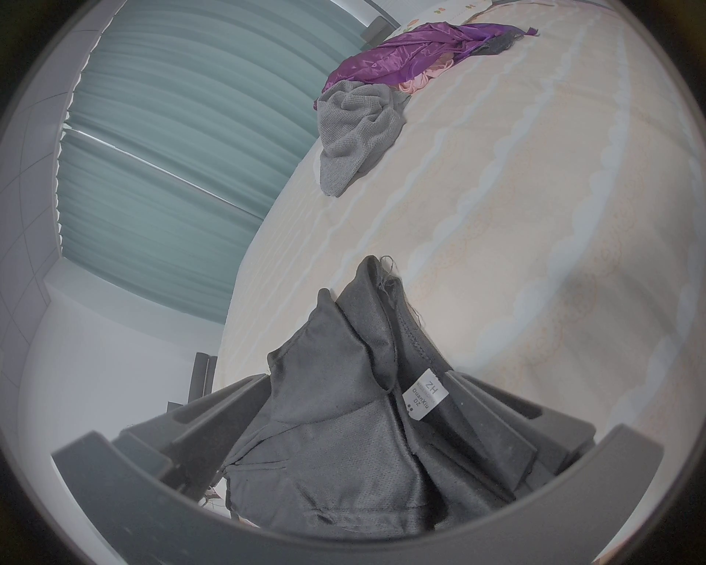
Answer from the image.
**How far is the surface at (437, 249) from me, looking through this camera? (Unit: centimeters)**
13.3

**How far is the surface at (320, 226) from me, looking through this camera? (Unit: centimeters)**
32.0

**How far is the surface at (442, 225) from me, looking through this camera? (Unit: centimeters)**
13.6

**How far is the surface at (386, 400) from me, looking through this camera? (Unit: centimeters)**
10.6

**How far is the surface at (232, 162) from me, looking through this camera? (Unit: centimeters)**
114.5

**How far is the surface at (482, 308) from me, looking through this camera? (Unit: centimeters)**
9.7

